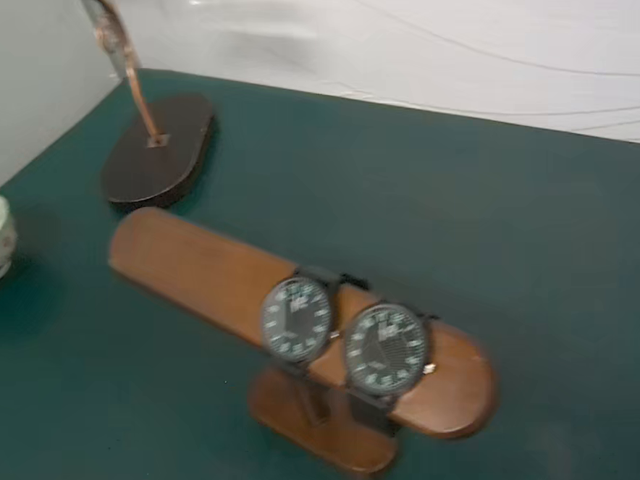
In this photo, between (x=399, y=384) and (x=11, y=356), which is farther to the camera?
(x=11, y=356)

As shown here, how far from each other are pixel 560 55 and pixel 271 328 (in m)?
0.455

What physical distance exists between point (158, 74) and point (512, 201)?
23.95 inches

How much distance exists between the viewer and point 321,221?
1.735ft

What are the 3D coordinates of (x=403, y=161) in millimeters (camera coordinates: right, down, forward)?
(99, -82, 575)

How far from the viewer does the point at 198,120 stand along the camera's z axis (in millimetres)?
670

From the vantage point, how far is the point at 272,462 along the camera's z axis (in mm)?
353

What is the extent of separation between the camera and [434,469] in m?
0.329

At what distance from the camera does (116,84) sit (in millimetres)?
843

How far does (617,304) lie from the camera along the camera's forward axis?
0.397 metres

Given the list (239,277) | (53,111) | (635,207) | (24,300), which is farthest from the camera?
(53,111)

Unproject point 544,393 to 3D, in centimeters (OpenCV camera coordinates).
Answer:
(17.0, 10.9, 35.5)

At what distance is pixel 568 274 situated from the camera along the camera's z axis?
425 mm

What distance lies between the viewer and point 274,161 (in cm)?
61.9

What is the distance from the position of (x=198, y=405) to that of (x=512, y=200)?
35.7 centimetres

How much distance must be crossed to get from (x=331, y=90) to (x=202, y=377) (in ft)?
1.404

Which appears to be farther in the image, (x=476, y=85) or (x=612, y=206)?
(x=476, y=85)

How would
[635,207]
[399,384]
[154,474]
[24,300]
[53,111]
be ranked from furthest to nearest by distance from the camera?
[53,111] > [24,300] > [635,207] > [154,474] > [399,384]

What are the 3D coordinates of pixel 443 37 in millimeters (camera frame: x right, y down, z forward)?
(142, -212, 579)

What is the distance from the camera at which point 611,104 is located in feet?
1.727

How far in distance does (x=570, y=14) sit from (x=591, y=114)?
10.1 cm

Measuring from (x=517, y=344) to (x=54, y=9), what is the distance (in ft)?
2.464

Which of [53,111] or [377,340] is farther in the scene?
[53,111]
